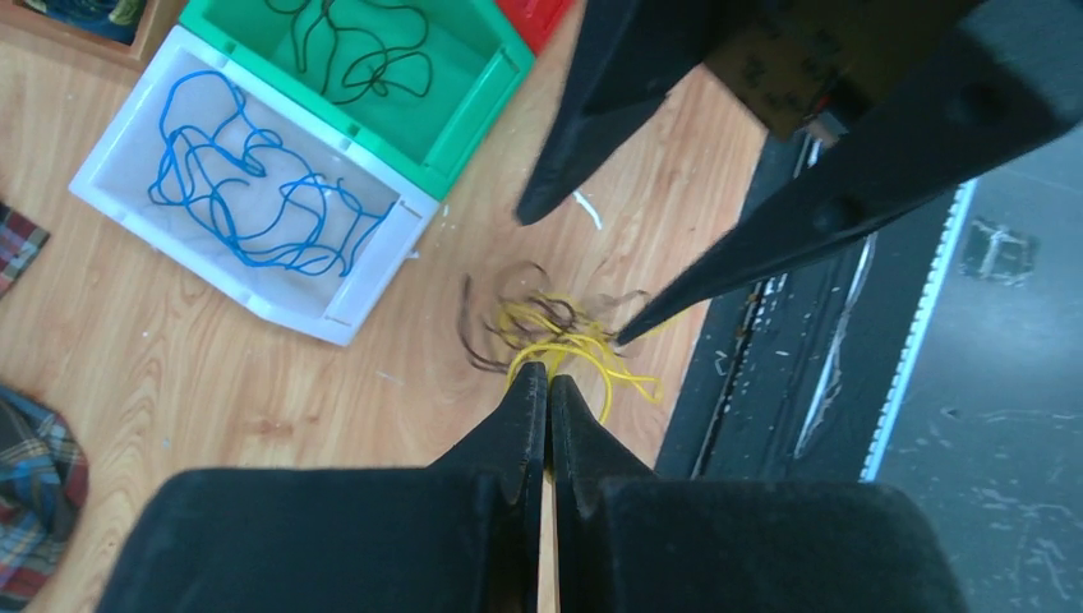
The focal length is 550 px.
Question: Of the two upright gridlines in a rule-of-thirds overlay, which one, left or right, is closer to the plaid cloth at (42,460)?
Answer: left

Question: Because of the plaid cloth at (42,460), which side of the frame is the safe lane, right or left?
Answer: right

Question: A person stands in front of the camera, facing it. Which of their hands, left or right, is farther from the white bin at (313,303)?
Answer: left

